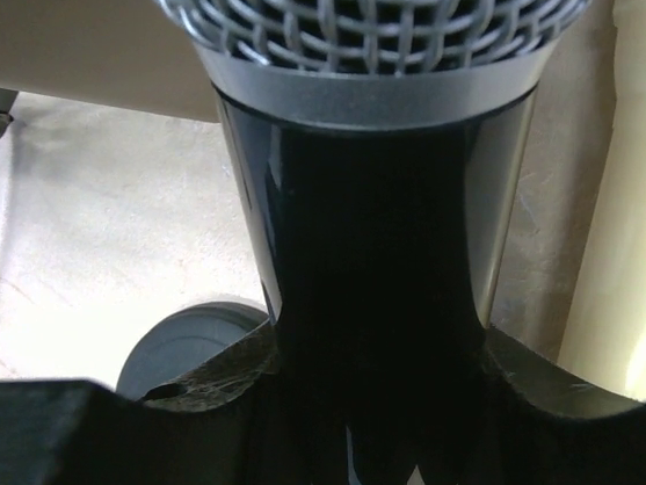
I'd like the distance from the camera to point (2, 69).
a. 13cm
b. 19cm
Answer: a.
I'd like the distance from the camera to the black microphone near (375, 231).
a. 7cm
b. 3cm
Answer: a.
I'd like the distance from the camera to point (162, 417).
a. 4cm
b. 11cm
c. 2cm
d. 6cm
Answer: a.
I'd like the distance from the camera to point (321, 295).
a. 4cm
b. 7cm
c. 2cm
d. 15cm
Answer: b.
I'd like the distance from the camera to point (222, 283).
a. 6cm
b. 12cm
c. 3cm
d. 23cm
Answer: d.
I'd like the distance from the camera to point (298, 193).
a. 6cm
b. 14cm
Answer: a.
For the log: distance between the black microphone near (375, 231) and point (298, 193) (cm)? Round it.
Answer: 1cm.
